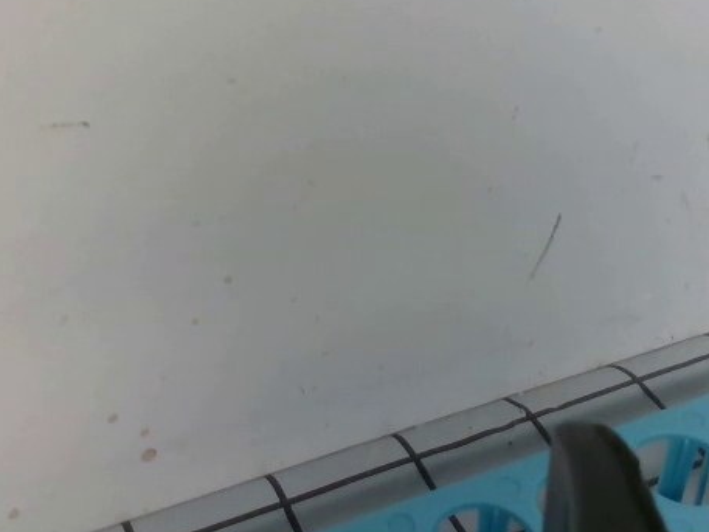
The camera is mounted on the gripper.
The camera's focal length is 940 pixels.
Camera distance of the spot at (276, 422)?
308 mm
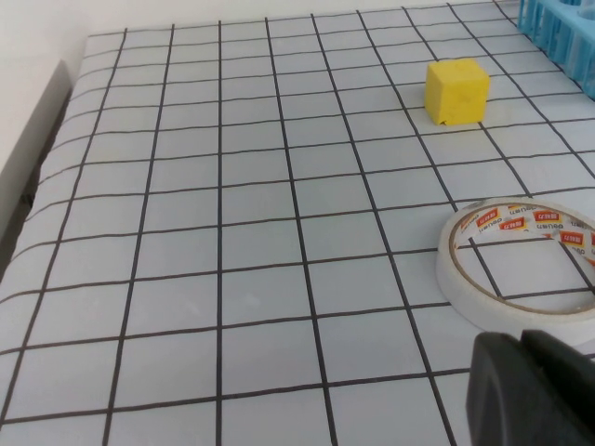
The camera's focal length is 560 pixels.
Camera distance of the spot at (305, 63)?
547 mm
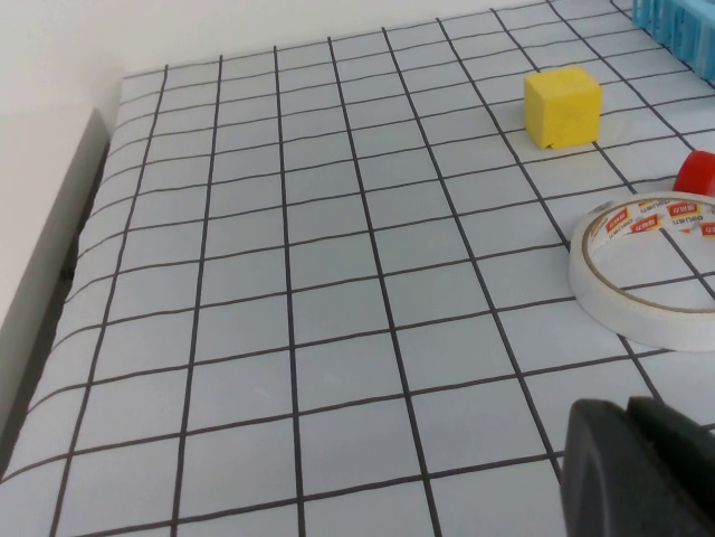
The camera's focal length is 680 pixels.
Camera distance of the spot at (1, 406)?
406 mm
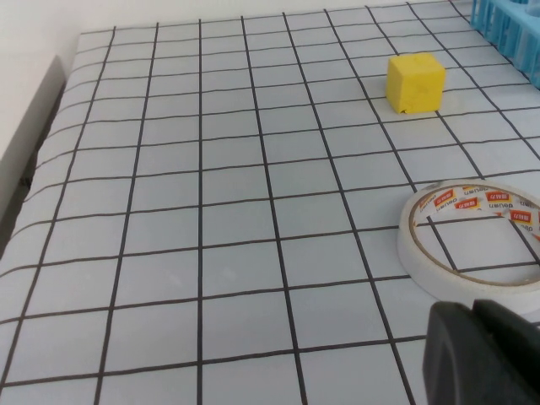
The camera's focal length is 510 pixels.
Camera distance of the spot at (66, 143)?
437 mm
